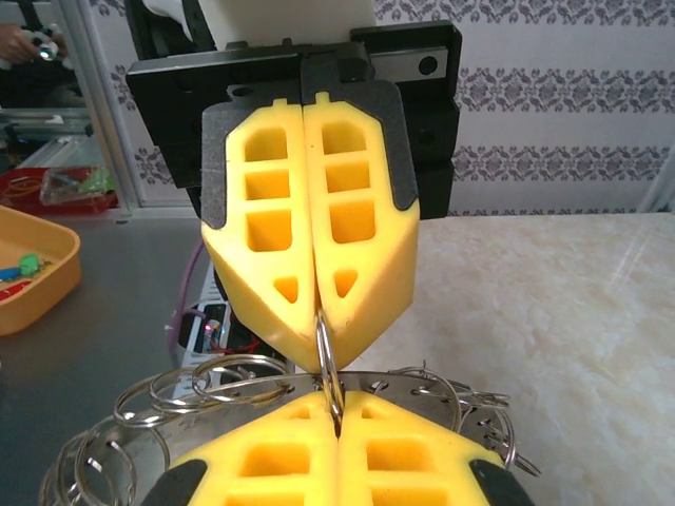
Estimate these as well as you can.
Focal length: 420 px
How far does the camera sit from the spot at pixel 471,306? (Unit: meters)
0.563 meters

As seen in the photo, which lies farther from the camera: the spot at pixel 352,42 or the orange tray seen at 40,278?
the orange tray seen at 40,278

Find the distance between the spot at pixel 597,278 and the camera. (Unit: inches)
24.3 inches

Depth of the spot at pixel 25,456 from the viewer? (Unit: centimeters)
38.6 centimeters

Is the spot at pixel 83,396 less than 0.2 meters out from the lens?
no

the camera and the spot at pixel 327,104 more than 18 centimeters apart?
no

